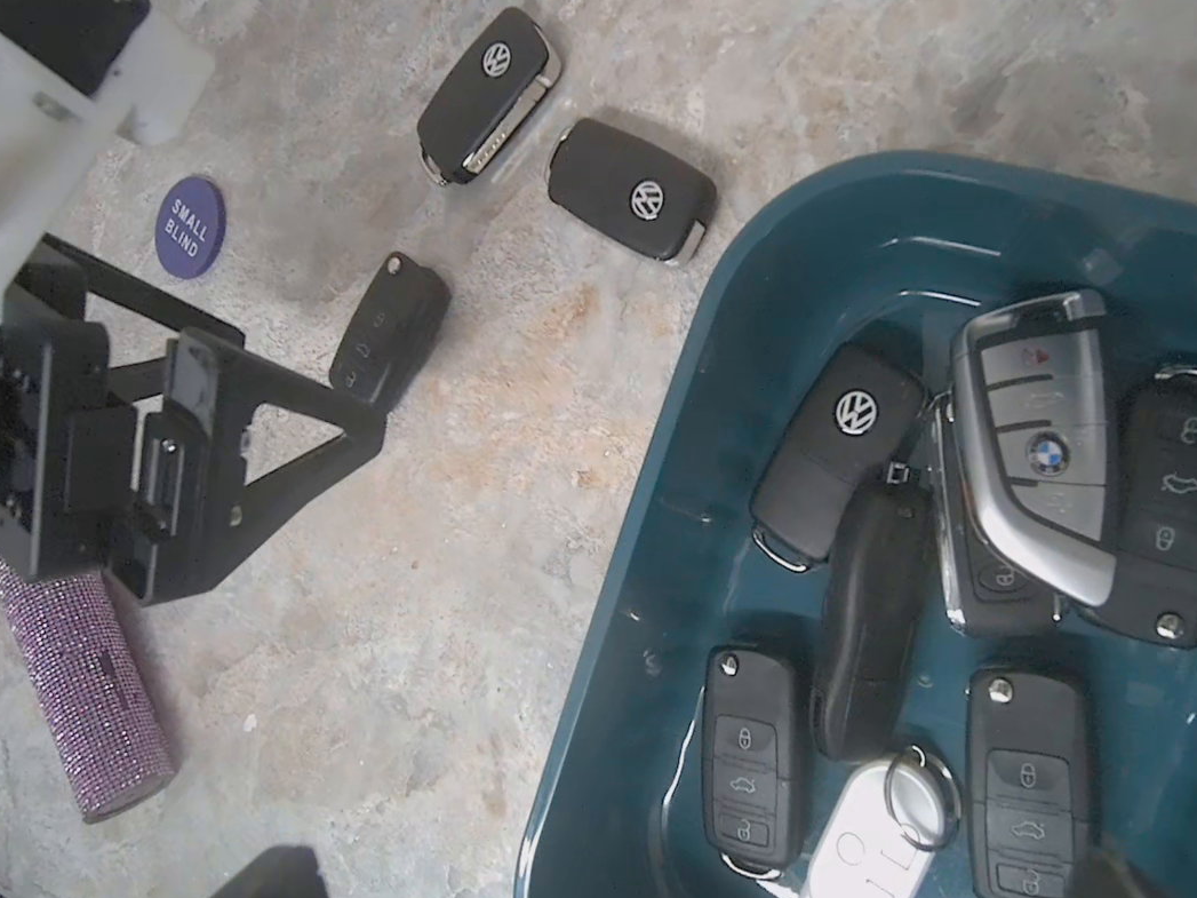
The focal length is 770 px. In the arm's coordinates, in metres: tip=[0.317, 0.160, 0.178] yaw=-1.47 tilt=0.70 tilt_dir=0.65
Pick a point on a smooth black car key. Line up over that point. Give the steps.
Smooth black car key: pixel (752, 683)
Spot straight below the gripper: (885, 681)
Error right in the picture ≈ -0.043 m
Error up in the picture ≈ -0.005 m
Picture right, in the arm's axes = (cos(yaw), sin(yaw)) = (cos(-1.47), sin(-1.47)) = (0.101, -0.995)
Picture up, in the arm's axes = (-sin(yaw), cos(yaw)) = (0.995, 0.101)
Move = error right × picture right + error up × picture up = -0.043 × (0.101, -0.995) + (-0.005) × (0.995, 0.101) = (-0.009, 0.042) m
Target = tip + move = (0.317, 0.160) + (-0.009, 0.042) = (0.308, 0.202) m
Length of the move = √((-0.009)² + 0.042²) = 0.043 m
Already lined up (within 0.02 m)? 0.043 ≥ 0.02, so no
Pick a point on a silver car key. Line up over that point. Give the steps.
Silver car key: pixel (1034, 436)
Spot straight below the gripper: (885, 681)
Error right in the picture ≈ 0.042 m
Error up in the picture ≈ 0.064 m
Picture right, in the arm's axes = (cos(yaw), sin(yaw)) = (cos(-1.47), sin(-1.47)) = (0.101, -0.995)
Picture up, in the arm's axes = (-sin(yaw), cos(yaw)) = (0.995, 0.101)
Move = error right × picture right + error up × picture up = 0.042 × (0.101, -0.995) + 0.064 × (0.995, 0.101) = (0.068, -0.035) m
Target = tip + move = (0.317, 0.160) + (0.068, -0.035) = (0.385, 0.125) m
Length of the move = √(0.068² + (-0.035)²) = 0.076 m
Already lined up (within 0.02 m)? 0.076 ≥ 0.02, so no
